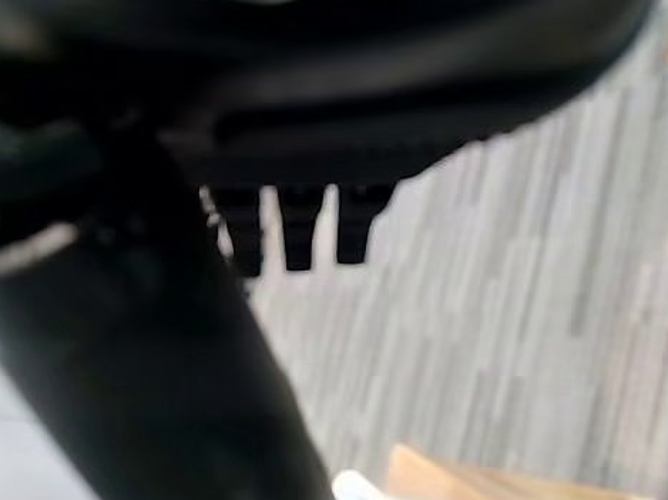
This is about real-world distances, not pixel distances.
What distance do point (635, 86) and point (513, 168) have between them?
0.923 ft

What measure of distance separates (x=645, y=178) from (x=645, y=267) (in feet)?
0.526

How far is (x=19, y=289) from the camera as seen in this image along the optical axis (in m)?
0.050

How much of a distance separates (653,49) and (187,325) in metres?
1.076

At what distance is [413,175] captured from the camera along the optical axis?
0.082m

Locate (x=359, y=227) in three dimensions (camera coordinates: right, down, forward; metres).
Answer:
(0.006, -0.006, 0.112)

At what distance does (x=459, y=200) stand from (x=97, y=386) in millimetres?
1263

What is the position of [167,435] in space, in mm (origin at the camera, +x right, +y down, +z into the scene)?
(-26, 29, 64)

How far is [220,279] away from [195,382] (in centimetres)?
1.7

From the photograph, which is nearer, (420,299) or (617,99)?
(617,99)

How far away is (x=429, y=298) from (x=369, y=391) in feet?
1.212

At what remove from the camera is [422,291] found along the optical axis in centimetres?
127.3

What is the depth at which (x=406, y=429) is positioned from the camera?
114.5 cm

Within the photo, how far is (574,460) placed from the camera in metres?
0.741

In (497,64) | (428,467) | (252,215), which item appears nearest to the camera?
(497,64)

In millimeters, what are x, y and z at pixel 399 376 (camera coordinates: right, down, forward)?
(186, 371, 1243)

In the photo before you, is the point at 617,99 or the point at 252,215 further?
the point at 617,99

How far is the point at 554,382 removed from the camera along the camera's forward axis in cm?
81.9

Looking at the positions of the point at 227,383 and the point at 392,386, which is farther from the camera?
the point at 392,386

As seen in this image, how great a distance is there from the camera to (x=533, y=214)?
3.263 ft

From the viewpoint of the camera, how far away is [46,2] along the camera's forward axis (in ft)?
0.144

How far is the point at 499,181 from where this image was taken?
112.9 cm

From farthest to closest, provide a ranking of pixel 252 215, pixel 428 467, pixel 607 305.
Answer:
1. pixel 607 305
2. pixel 428 467
3. pixel 252 215
